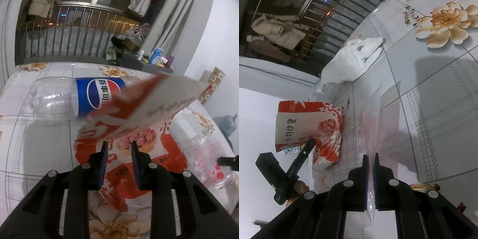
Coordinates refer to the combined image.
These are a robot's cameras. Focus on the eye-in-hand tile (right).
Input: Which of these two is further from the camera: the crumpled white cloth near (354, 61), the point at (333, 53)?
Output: The point at (333, 53) is the more distant one.
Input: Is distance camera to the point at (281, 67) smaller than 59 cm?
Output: no
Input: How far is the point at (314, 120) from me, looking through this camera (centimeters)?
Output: 23.1 cm or so.
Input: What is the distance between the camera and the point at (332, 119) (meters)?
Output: I'd estimate 0.242 m.
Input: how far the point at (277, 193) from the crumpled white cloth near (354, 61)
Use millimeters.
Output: It comes to 313 mm.
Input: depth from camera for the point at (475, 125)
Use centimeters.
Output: Maybe 6.7 cm.
